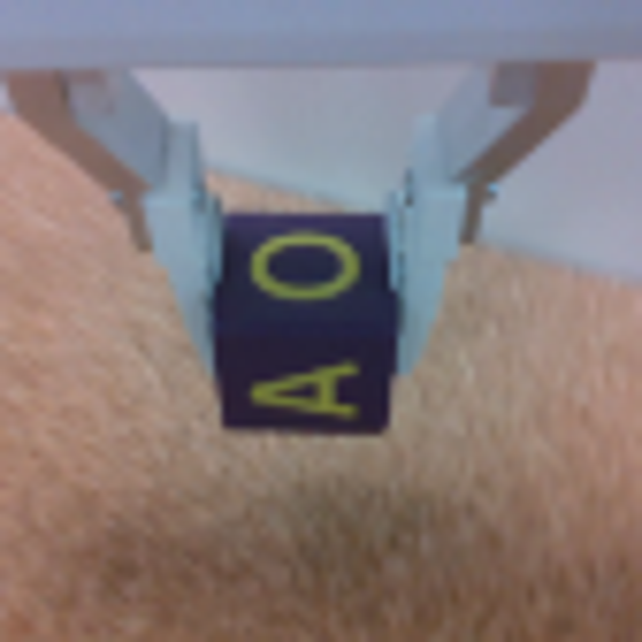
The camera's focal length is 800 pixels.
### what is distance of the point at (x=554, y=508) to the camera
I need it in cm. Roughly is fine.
~24 cm

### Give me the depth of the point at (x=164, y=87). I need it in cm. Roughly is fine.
~33 cm

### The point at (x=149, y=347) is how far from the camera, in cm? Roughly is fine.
~26 cm

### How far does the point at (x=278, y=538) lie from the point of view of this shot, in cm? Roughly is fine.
~22 cm

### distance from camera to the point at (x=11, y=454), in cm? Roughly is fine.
~23 cm

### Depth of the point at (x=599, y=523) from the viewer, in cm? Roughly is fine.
~24 cm

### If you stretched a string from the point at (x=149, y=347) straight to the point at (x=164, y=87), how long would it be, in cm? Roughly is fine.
~12 cm

